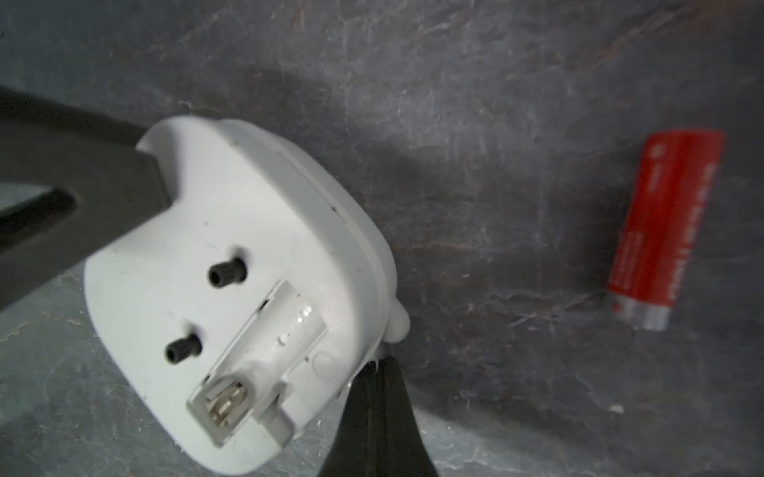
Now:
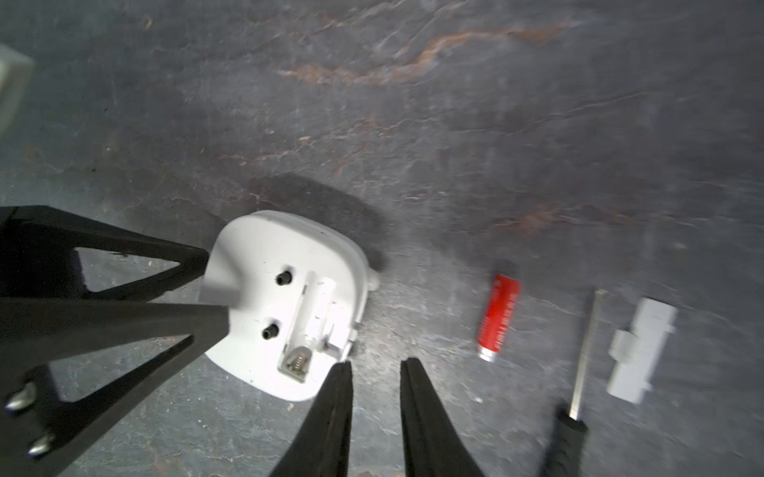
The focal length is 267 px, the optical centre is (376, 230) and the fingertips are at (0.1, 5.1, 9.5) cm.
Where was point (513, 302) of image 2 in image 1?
[708, 185]
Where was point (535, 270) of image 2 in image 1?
[751, 110]
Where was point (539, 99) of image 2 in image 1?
out of view
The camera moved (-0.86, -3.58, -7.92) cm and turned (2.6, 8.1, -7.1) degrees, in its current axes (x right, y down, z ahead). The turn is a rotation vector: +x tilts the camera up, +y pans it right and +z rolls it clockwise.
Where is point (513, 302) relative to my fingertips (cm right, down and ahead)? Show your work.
Same point in image 1: (708, 185)
Lens distortion: small
Corrected for the turn = (708, 185) rotated by (-2.6, -8.1, 7.1) degrees = (627, 236)
Parallax in x = 627 - 513 = 114 px
Pixels from centre = 627 - 376 = 251 px
Depth = (focal length × move right - pixels from centre × move ahead) / parallax = (267 × (-0.86) - 251 × (-7.92)) / 114 = (-229.62 - (-1987.92)) / 114 = 1758.3 / 114 = 15.4 cm
Right of the camera ≈ 7.9 cm
Down from the camera ≈ 3.9 cm
From the fingertips = (right, down, depth) - fingertips = (7.9, 3.9, 15.4) - (0.1, 5.1, 9.5) = (7.8, -1.2, 5.9) cm
Between the fingers? no
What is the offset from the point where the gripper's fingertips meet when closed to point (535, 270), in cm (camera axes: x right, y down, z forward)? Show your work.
Same point in image 1: (751, 110)
Lens distortion: small
Corrected for the turn = (751, 110) rotated by (-2.6, -8.1, 7.1) degrees = (662, 179)
Parallax in x = 662 - 535 = 127 px
Pixels from centre = 662 - 376 = 286 px
Depth = (focal length × move right - pixels from centre × move ahead) / parallax = (267 × (-0.86) - 286 × (-7.92)) / 127 = (-229.62 - (-2265.12)) / 127 = 2035.5 / 127 = 16.0 cm
Right of the camera ≈ 9.5 cm
Down from the camera ≈ 2.2 cm
From the fingertips = (right, down, depth) - fingertips = (9.5, 2.2, 16.0) - (0.1, 5.1, 9.5) = (9.4, -2.9, 6.5) cm
Between the fingers? no
